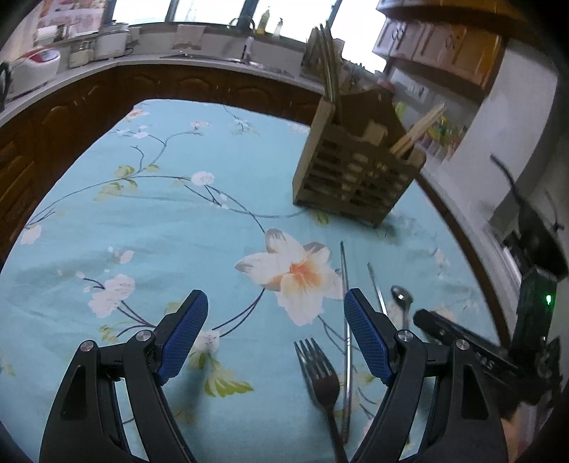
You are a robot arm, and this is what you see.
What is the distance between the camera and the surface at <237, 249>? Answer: Around 21.0 cm.
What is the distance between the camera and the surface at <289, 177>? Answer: Around 32.7 cm.
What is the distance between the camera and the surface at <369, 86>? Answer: Around 131.2 cm.
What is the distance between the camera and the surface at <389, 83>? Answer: Around 121.3 cm.
